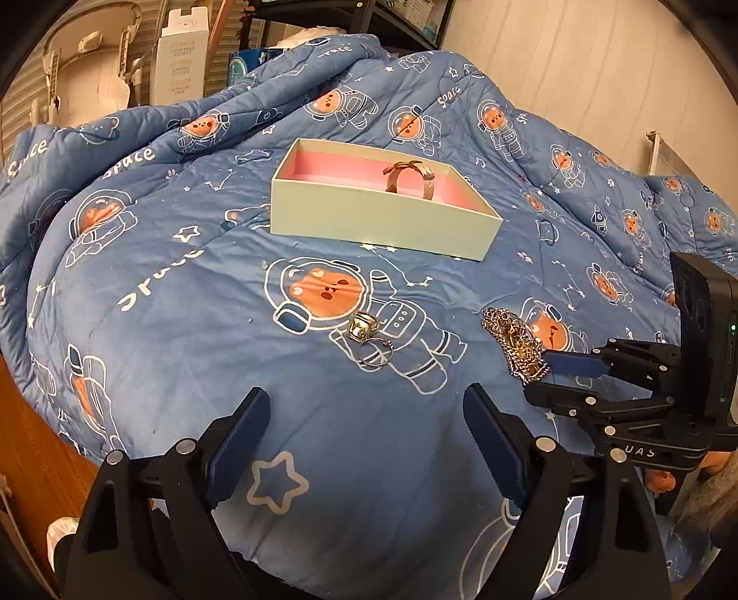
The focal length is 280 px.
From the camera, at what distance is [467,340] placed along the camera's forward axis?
18.0cm

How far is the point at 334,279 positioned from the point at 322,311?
32 millimetres

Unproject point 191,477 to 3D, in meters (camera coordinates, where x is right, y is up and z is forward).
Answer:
(-0.047, -0.045, 0.055)

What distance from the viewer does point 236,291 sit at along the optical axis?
0.522ft

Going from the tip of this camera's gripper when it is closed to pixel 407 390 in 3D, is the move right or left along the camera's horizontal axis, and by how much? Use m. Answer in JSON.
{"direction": "right", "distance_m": 0.020}

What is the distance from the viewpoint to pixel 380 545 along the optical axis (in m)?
0.086

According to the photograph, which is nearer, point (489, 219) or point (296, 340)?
point (296, 340)

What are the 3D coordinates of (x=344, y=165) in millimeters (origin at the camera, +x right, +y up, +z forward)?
(-29, 180, 317)

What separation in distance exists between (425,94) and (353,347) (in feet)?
1.560

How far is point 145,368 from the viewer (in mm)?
108

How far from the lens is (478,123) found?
0.437 m

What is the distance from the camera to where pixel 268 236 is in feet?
0.692

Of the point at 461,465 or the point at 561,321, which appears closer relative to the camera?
the point at 461,465

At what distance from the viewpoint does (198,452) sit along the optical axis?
0.214 feet

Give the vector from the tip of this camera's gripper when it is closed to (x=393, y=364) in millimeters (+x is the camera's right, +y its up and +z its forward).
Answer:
(14, 6, 20)

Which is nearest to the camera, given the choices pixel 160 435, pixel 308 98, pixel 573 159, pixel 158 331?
pixel 160 435

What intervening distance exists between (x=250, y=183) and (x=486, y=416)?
0.997 feet

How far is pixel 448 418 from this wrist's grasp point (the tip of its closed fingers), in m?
0.046

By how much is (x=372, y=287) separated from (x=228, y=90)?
1.517 ft

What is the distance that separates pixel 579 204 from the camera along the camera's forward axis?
0.463 metres

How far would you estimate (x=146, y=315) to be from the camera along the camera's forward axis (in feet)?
0.415

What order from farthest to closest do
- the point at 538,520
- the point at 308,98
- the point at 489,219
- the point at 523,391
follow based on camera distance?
the point at 308,98 → the point at 489,219 → the point at 523,391 → the point at 538,520

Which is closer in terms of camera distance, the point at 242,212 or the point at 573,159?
the point at 242,212

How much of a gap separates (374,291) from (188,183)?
24.3 cm

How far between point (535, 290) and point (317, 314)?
0.737 ft

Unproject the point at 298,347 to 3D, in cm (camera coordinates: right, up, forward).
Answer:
(-3.7, -1.9, 14.4)

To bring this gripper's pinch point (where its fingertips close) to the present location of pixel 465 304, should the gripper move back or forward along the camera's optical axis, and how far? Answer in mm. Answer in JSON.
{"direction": "forward", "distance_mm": 76}
